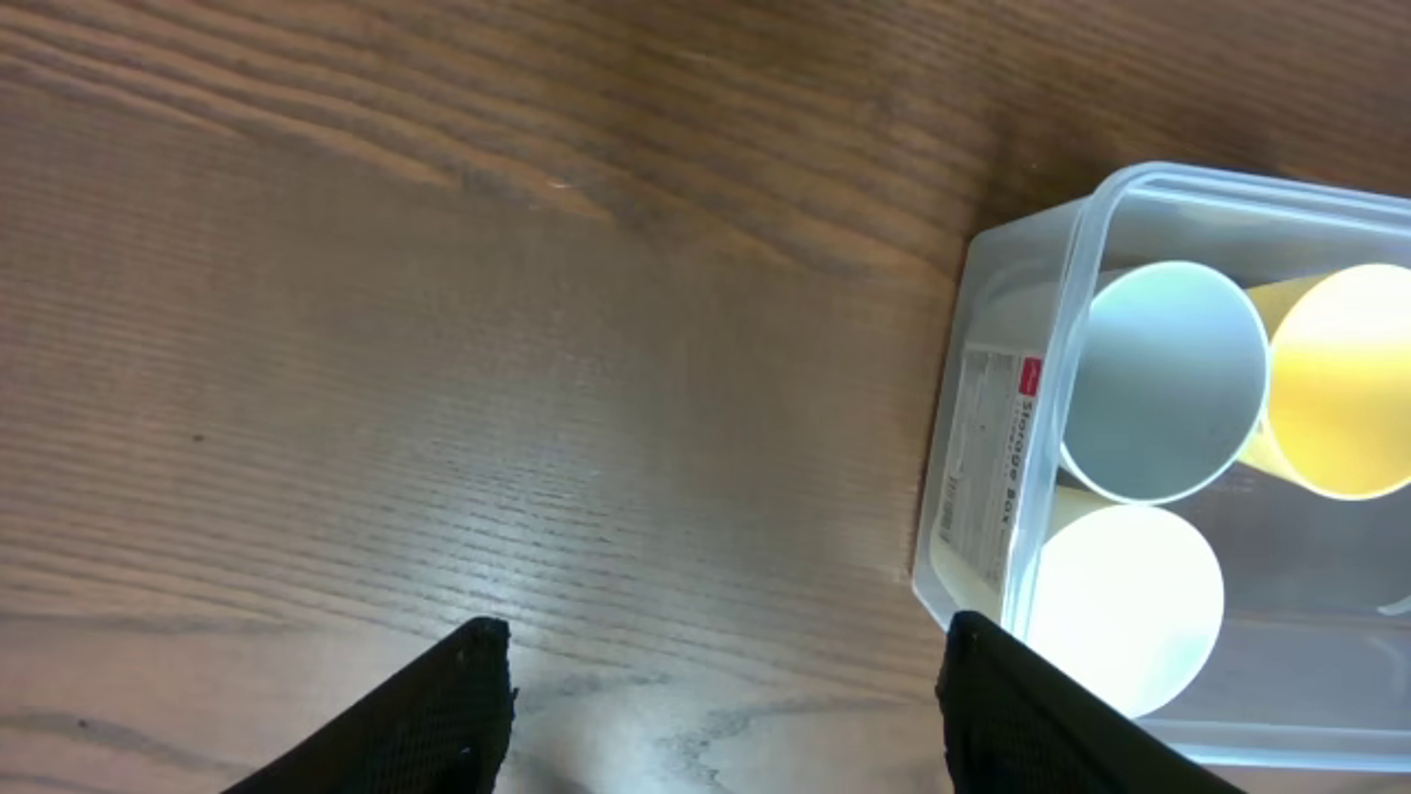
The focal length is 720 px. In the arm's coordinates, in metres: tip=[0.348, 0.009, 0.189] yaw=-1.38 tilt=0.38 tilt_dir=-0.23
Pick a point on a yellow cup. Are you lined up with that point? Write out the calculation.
Yellow cup: pixel (1330, 442)
Where the gripper would land: (630, 426)
Gap right in the picture ~ 0.231 m
Gap up in the picture ~ 0.005 m (measured parallel to the ground, though from here the point appears below the landing spot)
Picture right, in the arm's axes = (cos(yaw), sin(yaw)) = (cos(-1.38), sin(-1.38)) = (0.190, -0.982)
Picture up, in the arm's axes = (-sin(yaw), cos(yaw)) = (0.982, 0.190)
Move = gap right * picture right + gap up * picture up = 0.231 * (0.190, -0.982) + 0.005 * (0.982, 0.190) = (0.049, -0.226) m
Target = tip + move = (0.348, 0.009) + (0.049, -0.226) = (0.397, -0.217) m
Length of the move = sqrt(0.049**2 + (-0.226)**2) = 0.231 m
Lined up (within 0.02 m)? 0.231 >= 0.02, so no
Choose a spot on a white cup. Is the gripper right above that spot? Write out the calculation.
White cup: pixel (1173, 365)
Where the gripper would land: (630, 426)
Gap right in the picture ~ 0.190 m
Gap up in the picture ~ 0.029 m
Picture right, in the arm's axes = (cos(yaw), sin(yaw)) = (cos(-1.38), sin(-1.38)) = (0.190, -0.982)
Picture up, in the arm's axes = (-sin(yaw), cos(yaw)) = (0.982, 0.190)
Move = gap right * picture right + gap up * picture up = 0.190 * (0.190, -0.982) + 0.029 * (0.982, 0.190) = (0.065, -0.181) m
Target = tip + move = (0.348, 0.009) + (0.065, -0.181) = (0.413, -0.172) m
Length of the move = sqrt(0.065**2 + (-0.181)**2) = 0.192 m
Lined up (within 0.02 m)? 0.192 >= 0.02, so no
